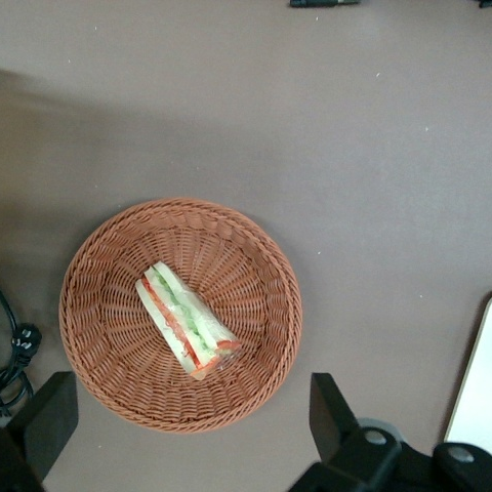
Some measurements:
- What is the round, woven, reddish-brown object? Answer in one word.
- Basket
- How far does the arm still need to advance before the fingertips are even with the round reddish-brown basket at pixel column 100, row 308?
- 34.9 centimeters
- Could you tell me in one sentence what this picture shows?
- A wrapped sandwich lies in a round wicker basket on a grey surface, with black gripper jaws at the bottom edge and a black cable on the left.
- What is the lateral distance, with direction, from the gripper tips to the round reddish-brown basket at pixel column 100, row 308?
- Left: 15.0 centimeters
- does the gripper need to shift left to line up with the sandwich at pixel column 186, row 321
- Yes
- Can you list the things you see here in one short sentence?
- I see a sandwich, a woven basket, a black cable, black gripper parts, a white flat object and a bit of a dark object at the top.
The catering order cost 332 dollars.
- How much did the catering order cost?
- 332 dollars
